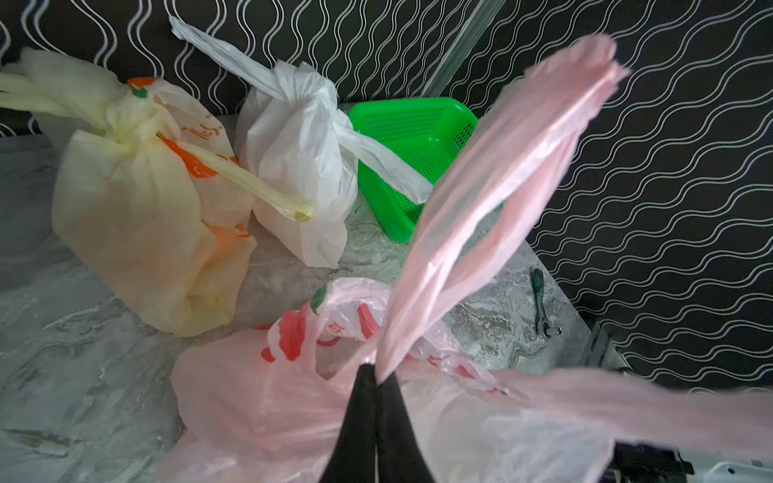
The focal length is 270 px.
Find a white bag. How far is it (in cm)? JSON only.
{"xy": [299, 146], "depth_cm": 28.8}
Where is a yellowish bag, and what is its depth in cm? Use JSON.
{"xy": [154, 192], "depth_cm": 21.5}
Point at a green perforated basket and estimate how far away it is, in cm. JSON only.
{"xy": [422, 128], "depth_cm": 64.8}
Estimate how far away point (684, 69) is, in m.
0.46
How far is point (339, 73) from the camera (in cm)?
56.8
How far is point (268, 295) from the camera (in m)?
0.36
